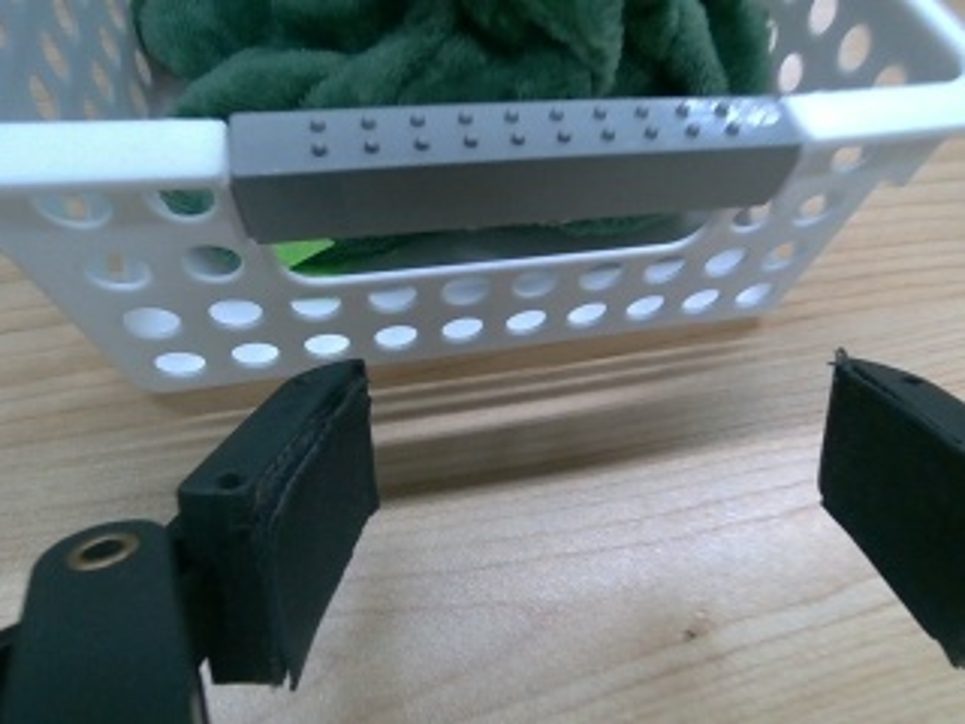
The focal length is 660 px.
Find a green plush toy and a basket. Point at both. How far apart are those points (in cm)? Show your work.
Green plush toy: pixel (260, 52), depth ≈ 14.4 cm
Basket: pixel (40, 170), depth ≈ 7.9 cm
Difference across the image ≈ 4.5 cm
Depth difference = 14.4 − 7.9 = 6.5 cm
Distance = √(difference across the image² + depth difference²) = √(4.5² + 6.5²) = 7.9 cm
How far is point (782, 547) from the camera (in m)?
0.142
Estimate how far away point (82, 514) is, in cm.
12.9
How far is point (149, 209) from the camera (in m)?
0.093
